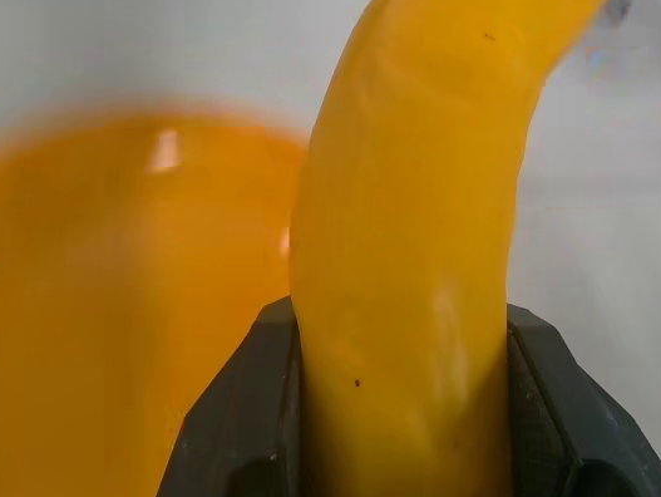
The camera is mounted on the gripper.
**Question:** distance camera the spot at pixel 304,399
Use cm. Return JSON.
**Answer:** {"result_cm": 7.1}

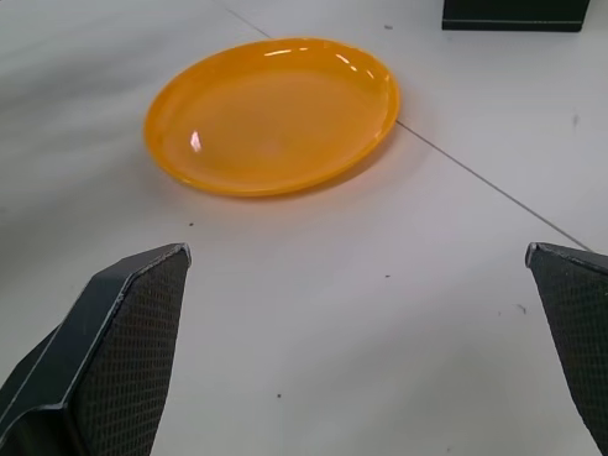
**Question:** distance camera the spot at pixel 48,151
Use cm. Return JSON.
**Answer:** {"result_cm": 39.2}

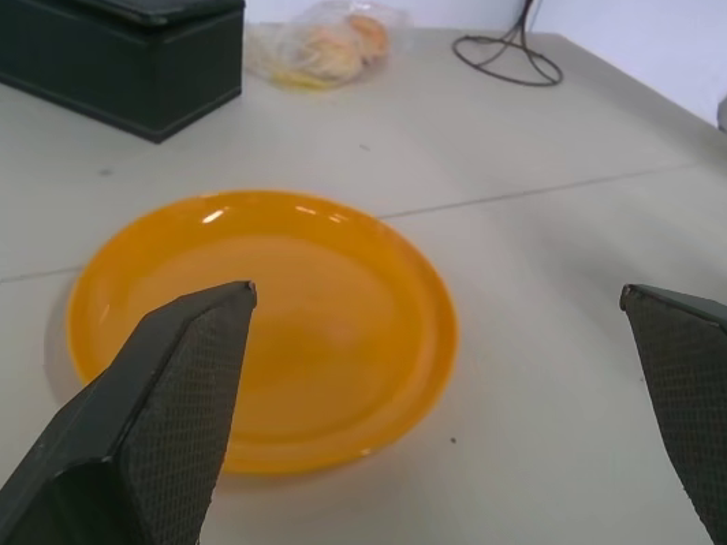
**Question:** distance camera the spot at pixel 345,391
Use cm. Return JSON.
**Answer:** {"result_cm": 27.5}

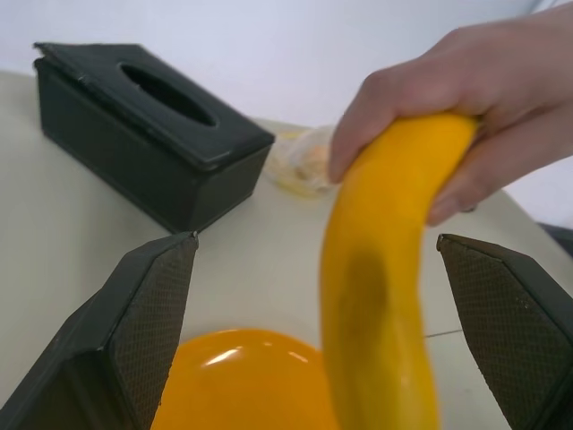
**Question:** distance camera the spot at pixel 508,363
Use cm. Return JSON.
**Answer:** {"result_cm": 7.2}

